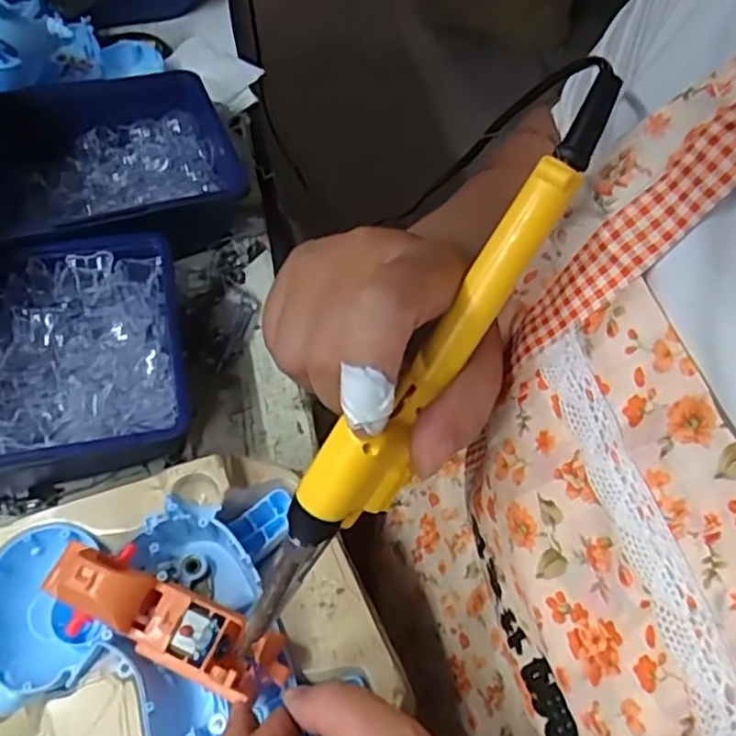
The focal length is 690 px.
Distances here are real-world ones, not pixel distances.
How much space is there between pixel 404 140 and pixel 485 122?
0.27 m

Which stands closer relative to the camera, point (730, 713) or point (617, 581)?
point (730, 713)

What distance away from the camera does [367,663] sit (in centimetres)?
30.5

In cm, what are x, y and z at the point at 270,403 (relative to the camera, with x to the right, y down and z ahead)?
(-6.0, 2.2, 42.1)

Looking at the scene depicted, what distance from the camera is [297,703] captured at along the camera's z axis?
0.26m

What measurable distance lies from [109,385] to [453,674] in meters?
0.24

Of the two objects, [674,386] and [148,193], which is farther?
[148,193]

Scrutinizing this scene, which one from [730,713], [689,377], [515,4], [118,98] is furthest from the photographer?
[515,4]

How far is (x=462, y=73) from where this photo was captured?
5.330 ft

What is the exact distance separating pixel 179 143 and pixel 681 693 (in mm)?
448

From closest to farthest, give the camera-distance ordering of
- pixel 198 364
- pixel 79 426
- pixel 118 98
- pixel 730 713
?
pixel 730 713 → pixel 79 426 → pixel 198 364 → pixel 118 98

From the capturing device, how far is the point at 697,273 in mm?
222

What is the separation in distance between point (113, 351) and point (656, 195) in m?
0.30

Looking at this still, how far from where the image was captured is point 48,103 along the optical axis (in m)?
0.48

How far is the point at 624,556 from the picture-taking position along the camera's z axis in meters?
0.22

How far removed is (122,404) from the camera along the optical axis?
383mm

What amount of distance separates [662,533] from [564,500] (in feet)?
0.12

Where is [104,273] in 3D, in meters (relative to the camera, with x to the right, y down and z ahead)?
(-0.156, -0.056, 0.409)

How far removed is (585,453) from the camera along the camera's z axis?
0.760 ft

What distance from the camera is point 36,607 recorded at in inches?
13.15

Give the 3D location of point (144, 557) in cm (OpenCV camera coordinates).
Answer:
(-10.6, 9.0, 32.9)

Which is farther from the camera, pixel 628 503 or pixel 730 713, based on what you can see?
pixel 628 503

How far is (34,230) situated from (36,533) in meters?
0.18
